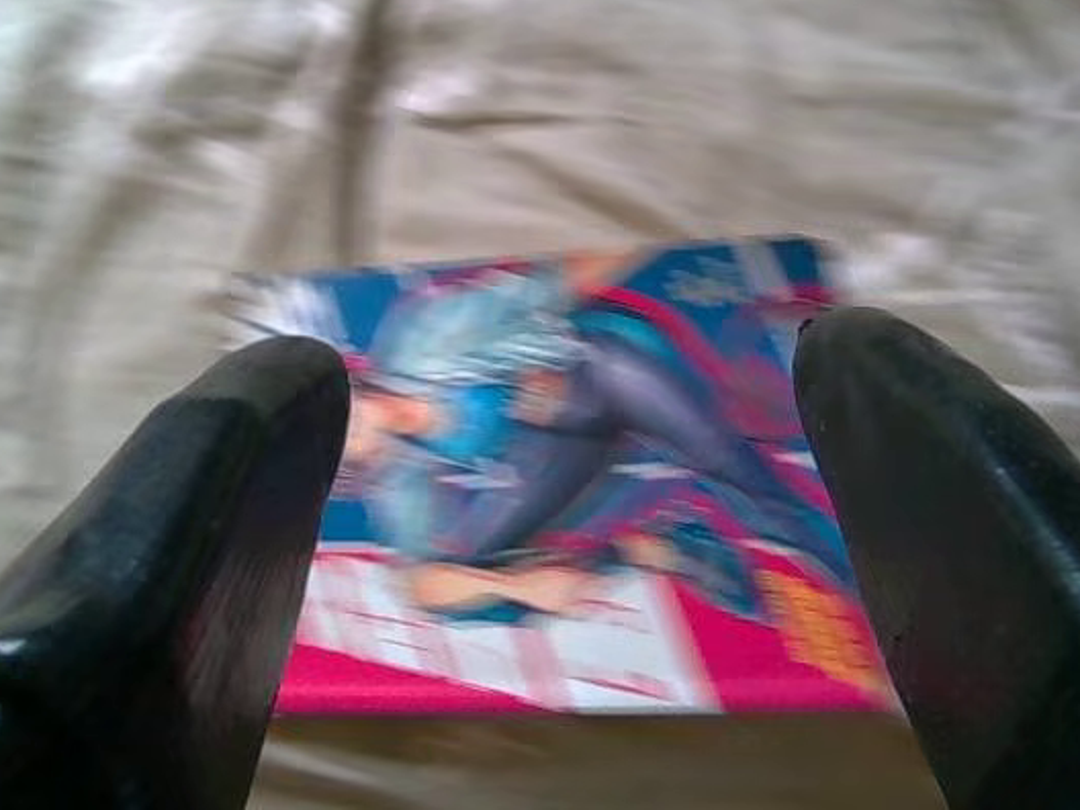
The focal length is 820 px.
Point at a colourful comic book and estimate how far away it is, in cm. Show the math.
Location: (579, 518)
Endpoints: (544, 259), (577, 710)
Size in pixels = sqrt((577 - 544)^2 + (710 - 259)^2) = 452 px
Physical size ≈ 14.6 cm
Depth = focal length * physical size / size in pixels = 820 * 14.6 / 452 = 26.5 cm
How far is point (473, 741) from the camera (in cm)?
27.0
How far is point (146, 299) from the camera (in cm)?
31.8
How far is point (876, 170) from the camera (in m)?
0.286
